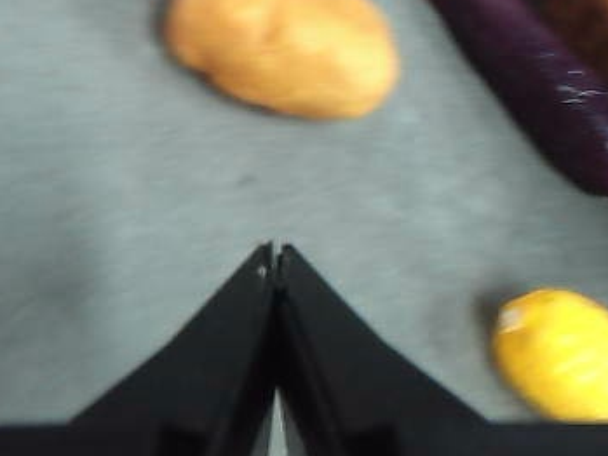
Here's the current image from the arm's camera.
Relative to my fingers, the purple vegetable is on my right.
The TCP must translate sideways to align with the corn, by 118 mm to the right.
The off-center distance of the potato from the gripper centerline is 4 mm to the right.
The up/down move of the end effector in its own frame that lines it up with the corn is 118 mm down.
